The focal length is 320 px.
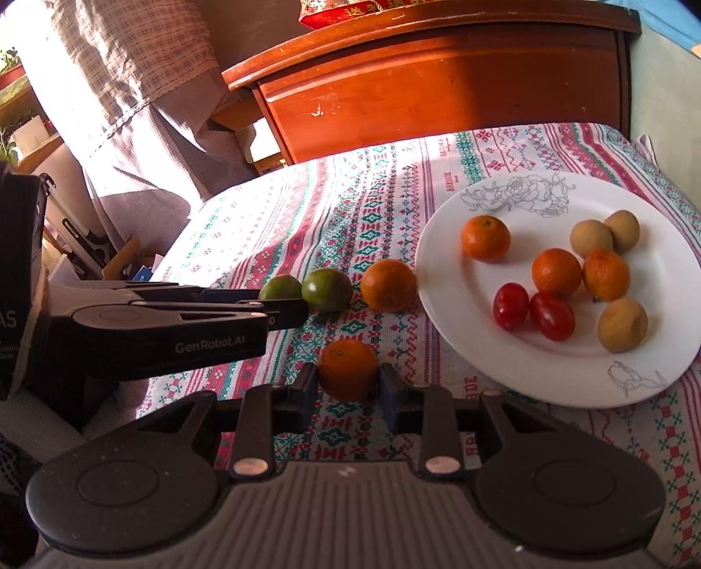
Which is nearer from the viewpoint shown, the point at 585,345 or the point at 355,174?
the point at 585,345

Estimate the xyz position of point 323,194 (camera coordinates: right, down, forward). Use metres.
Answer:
(-0.023, -0.106, 0.336)

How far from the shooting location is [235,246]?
0.33 meters

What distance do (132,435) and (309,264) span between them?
0.21m

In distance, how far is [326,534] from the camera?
0.132ft

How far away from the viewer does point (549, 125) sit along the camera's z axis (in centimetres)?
27.3

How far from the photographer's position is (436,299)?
0.18 metres

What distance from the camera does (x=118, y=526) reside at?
0.03 m

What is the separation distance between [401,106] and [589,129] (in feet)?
0.73

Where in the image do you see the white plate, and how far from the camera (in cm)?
(443, 280), 18.8 cm

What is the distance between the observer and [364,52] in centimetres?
28.0

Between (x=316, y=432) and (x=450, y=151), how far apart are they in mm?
301

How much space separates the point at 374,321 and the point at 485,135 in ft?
0.83

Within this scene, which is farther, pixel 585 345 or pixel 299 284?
pixel 299 284

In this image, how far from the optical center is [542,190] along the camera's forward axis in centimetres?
21.8

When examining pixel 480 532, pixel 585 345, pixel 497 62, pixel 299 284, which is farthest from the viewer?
pixel 497 62

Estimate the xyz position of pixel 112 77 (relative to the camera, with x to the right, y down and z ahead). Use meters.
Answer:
(-0.406, -0.378, 0.360)

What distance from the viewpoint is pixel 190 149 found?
499 mm
